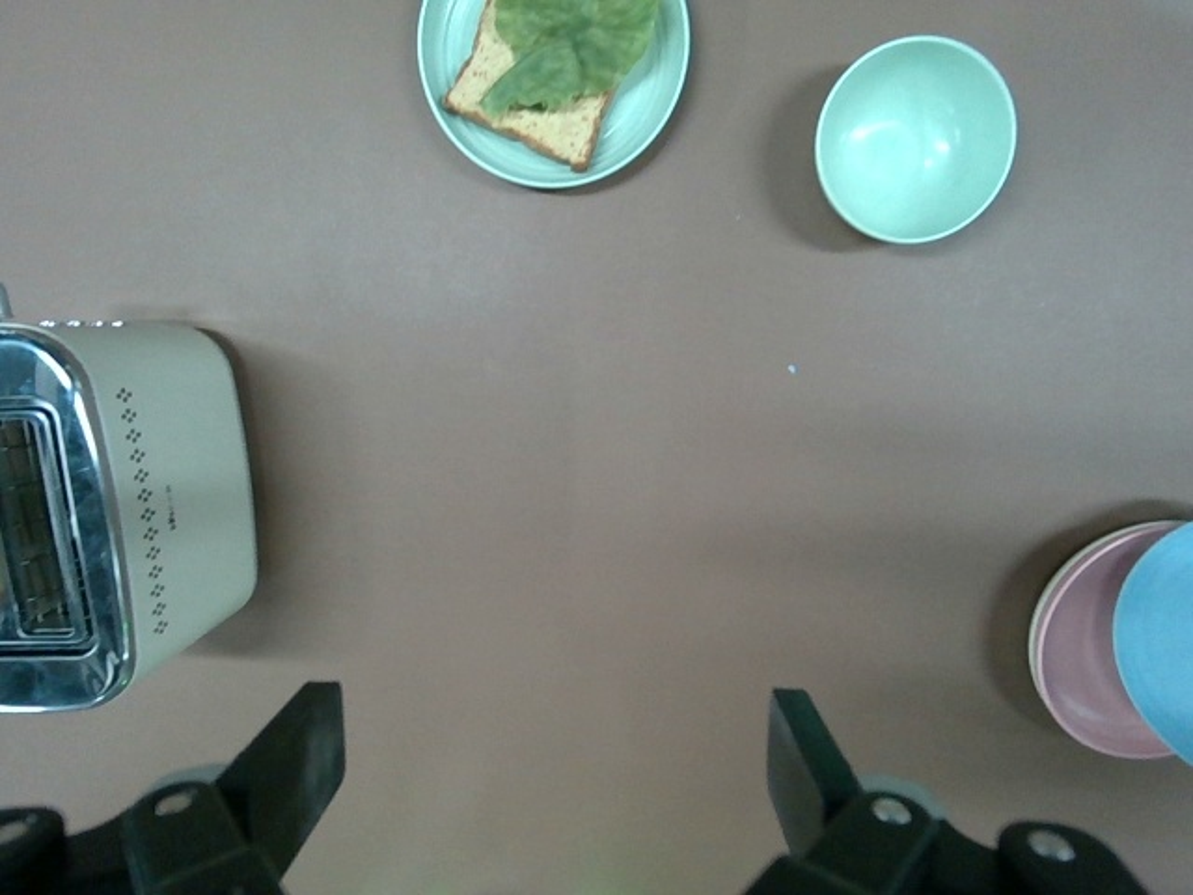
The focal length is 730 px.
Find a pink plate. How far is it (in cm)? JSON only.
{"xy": [1070, 642], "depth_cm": 57.1}
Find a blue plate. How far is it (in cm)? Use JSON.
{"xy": [647, 94], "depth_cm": 53.5}
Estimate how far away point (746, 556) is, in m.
0.602
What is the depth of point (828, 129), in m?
0.510
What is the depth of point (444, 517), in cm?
61.1
